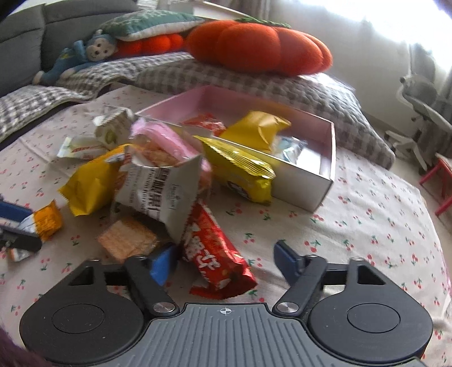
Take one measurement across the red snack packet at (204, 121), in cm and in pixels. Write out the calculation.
Actual size ≈ 4.9 cm
Edges: (192, 117), (226, 129)
Size in pixels = sqrt((226 - 192)^2 + (129 - 117)^2) = 36 px
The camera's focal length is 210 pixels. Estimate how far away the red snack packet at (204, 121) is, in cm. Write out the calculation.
Distance from the camera = focal length * actual size / size in pixels = 210 * 4.9 / 36 = 28.6 cm
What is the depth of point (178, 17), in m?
0.585
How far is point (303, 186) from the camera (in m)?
0.199
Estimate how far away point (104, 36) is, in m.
0.472
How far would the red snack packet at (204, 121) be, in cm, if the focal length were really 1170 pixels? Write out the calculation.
Distance from the camera = focal length * actual size / size in pixels = 1170 * 4.9 / 36 = 159.2 cm
